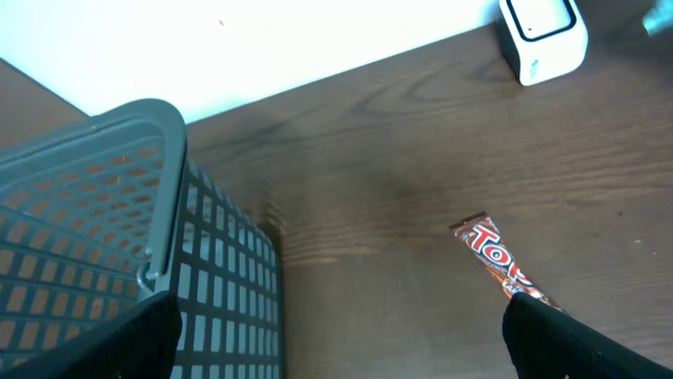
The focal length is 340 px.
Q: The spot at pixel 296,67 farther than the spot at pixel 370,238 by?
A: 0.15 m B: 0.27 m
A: A
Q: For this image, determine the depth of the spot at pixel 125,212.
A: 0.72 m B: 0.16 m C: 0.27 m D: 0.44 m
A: D
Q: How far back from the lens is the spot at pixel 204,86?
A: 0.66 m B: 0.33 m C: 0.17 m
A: A
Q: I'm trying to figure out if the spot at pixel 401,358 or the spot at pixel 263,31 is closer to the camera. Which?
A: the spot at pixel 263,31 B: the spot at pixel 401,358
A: B
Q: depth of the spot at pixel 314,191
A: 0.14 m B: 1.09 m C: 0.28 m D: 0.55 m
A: D
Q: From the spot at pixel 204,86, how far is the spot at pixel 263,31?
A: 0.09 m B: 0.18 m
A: B
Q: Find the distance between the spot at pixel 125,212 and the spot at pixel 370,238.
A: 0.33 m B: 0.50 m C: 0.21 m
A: A
